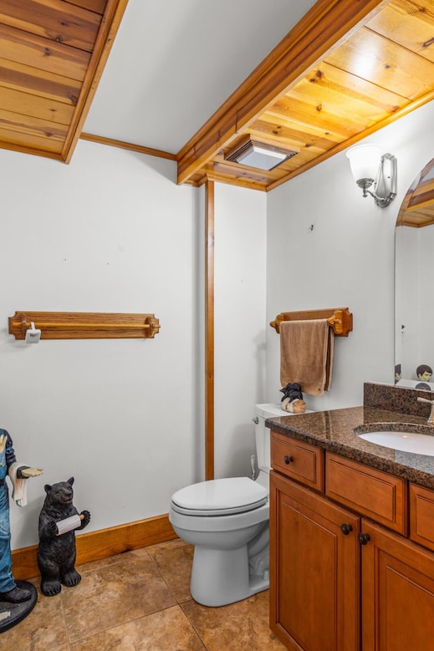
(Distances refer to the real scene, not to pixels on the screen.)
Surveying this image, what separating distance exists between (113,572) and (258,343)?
1529 millimetres

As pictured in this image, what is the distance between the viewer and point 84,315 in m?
2.38

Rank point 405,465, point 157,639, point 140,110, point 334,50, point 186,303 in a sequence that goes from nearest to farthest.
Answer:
1. point 405,465
2. point 334,50
3. point 157,639
4. point 140,110
5. point 186,303

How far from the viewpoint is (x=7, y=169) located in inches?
87.3

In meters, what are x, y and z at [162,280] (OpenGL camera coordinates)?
(-0.33, 0.28, -2.61)

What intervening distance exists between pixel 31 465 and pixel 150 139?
1.88 meters

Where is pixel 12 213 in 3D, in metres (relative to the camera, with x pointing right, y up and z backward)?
(-1.05, 0.58, -2.23)

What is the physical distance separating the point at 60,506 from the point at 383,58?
7.84ft

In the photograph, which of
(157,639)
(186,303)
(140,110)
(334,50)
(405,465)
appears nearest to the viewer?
(405,465)

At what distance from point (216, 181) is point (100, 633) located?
7.87ft

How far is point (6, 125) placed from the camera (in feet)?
6.57

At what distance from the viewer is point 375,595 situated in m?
1.20

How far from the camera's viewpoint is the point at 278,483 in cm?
165

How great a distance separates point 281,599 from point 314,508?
47 centimetres

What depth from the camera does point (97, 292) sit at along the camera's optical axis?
243 cm

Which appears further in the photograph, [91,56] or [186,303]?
[186,303]

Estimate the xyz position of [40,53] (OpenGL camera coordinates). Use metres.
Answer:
(-0.59, 0.91, -1.43)

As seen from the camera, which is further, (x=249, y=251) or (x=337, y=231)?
(x=249, y=251)

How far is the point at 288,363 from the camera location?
2.50 m

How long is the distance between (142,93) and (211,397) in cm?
170

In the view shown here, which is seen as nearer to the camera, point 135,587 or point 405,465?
point 405,465

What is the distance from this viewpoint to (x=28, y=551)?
7.32 ft

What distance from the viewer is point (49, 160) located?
2.31 meters
